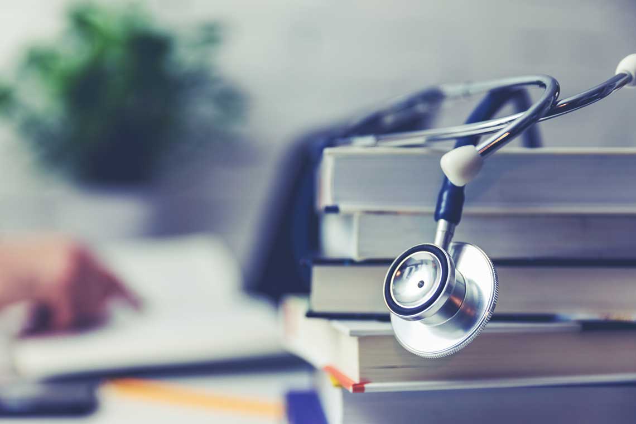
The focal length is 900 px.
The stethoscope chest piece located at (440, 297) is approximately 1.7 in in width.
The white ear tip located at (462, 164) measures 0.5 in across.
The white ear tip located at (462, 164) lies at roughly 13.8 in from the camera.
